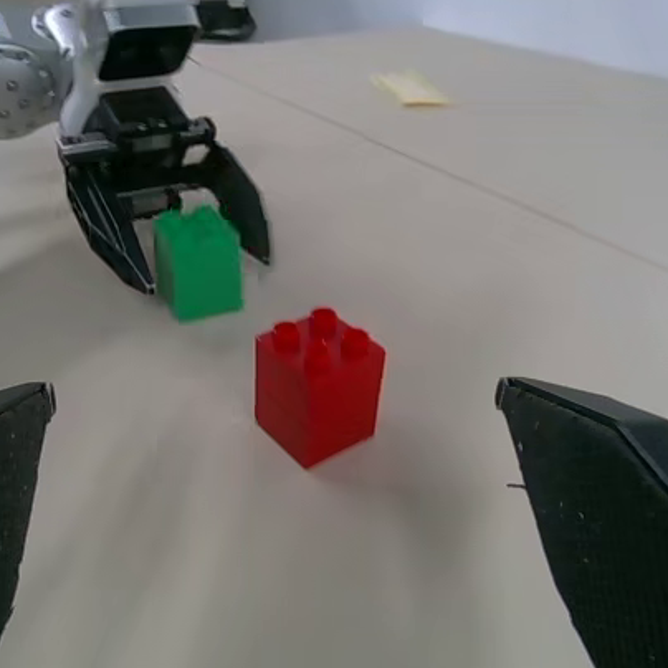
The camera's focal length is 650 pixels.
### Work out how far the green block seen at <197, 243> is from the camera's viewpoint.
273 millimetres

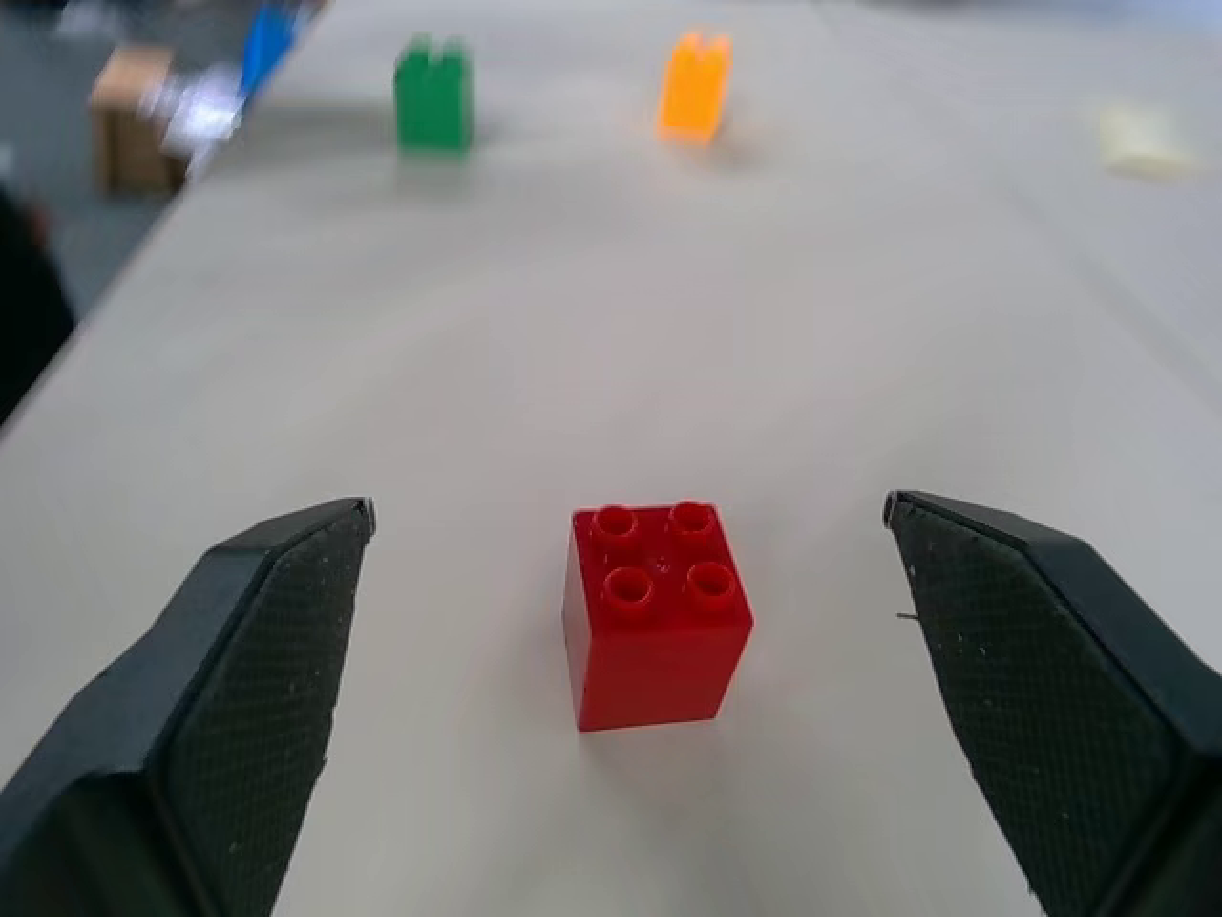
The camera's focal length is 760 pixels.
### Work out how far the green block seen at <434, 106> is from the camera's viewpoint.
345 millimetres

